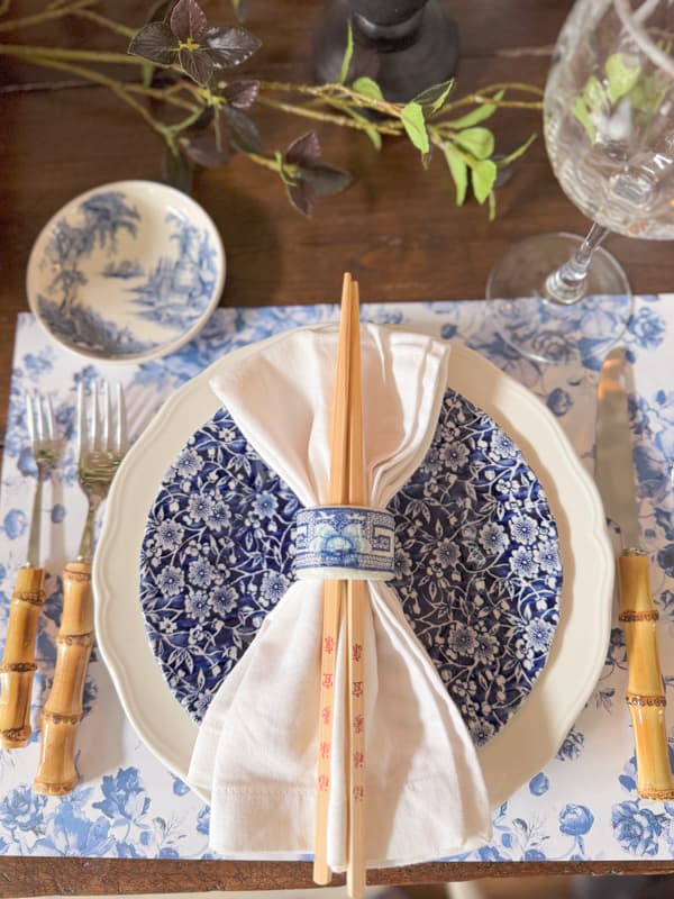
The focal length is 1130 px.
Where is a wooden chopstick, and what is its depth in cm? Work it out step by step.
Pixel: (331, 591)
Opposite edges: (322, 883), (345, 277)
Apparent size = sqrt((345 - 322)^2 + (883 - 277)^2) = 606 px
True size ≈ 27.5 cm
Depth = focal length * true size / apparent size = 1130 * 27.5 / 606 = 51.3 cm
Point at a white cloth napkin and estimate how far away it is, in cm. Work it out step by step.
Pixel: (288, 639)
Opposite edges: (333, 329), (342, 869)
Apparent size = sqrt((342 - 333)^2 + (869 - 329)^2) = 540 px
True size ≈ 24.8 cm
Depth = focal length * true size / apparent size = 1130 * 24.8 / 540 = 51.9 cm
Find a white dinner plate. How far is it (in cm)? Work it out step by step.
Pixel: (565, 510)
Opposite edges: (93, 569), (610, 578)
Apparent size = sqrt((610 - 93)^2 + (578 - 569)^2) = 517 px
True size ≈ 25.3 cm
Depth = focal length * true size / apparent size = 1130 * 25.3 / 517 = 55.3 cm
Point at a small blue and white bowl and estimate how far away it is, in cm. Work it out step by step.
Pixel: (126, 271)
Opposite edges: (32, 307), (218, 237)
Apparent size = sqrt((218 - 32)^2 + (307 - 237)^2) = 199 px
True size ≈ 11.5 cm
Depth = focal length * true size / apparent size = 1130 * 11.5 / 199 = 65.3 cm
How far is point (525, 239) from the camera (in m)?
0.661
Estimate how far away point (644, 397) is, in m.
0.621
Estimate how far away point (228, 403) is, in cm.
55.3
